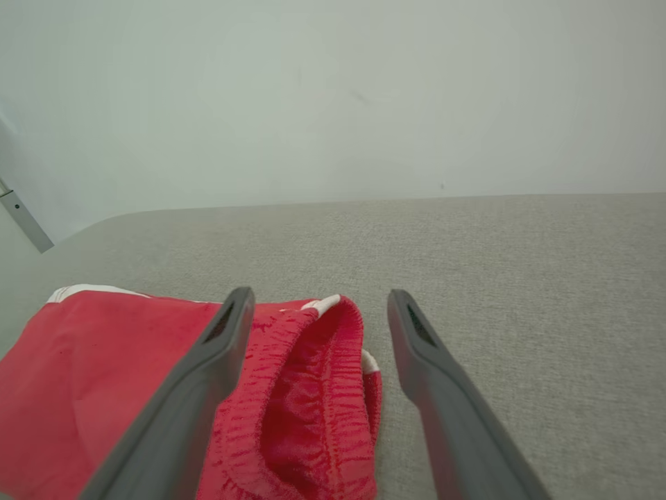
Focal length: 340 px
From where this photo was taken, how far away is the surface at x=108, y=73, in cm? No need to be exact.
69 centimetres
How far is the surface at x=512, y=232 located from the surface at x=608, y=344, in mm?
123 millimetres
